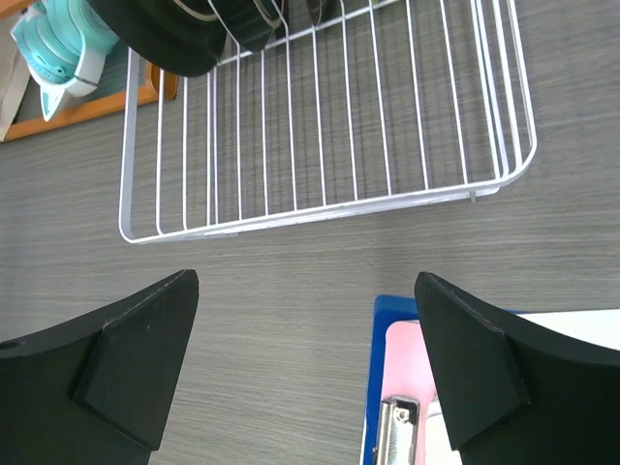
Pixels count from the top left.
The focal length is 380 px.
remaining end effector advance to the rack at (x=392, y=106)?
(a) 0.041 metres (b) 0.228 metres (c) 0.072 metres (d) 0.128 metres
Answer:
b
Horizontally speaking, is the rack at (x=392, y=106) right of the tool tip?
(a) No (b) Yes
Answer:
b
